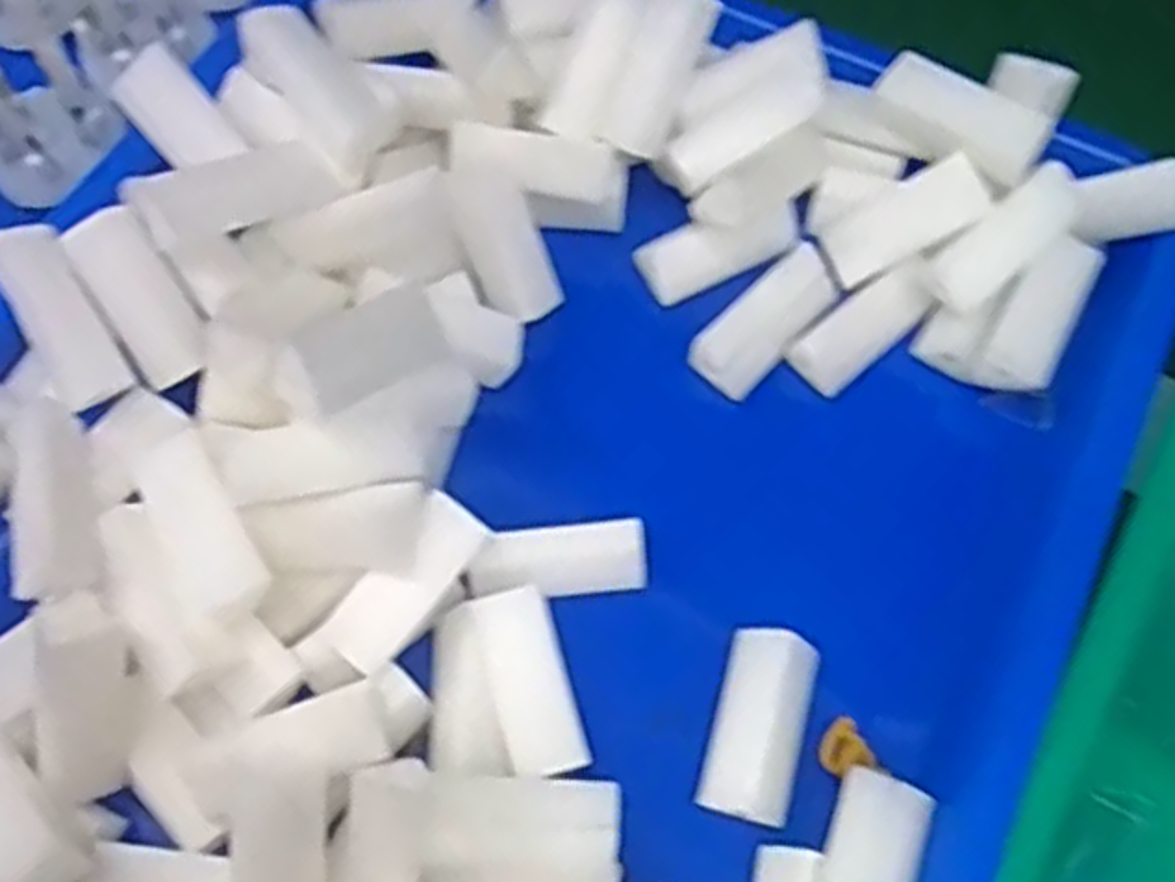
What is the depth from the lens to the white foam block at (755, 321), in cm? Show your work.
Opposite edges: (704, 380), (823, 261)
Real size parallel to the image plane ≈ 4.7 cm
Size in the image = √((823 - 704)² + (380 - 261)²) = 168 px
Focal length ≈ 1210 px
Depth = focal length · real size / size in the image = 1210 · 4.7 / 168 = 33.9 cm
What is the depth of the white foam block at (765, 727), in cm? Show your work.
Opposite edges: (783, 629), (738, 818)
Real size parallel to the image plane ≈ 4.8 cm
Size in the image = √((783 - 738)² + (818 - 629)²) = 194 px
Depth = focal length · real size / size in the image = 1210 · 4.8 / 194 = 29.9 cm
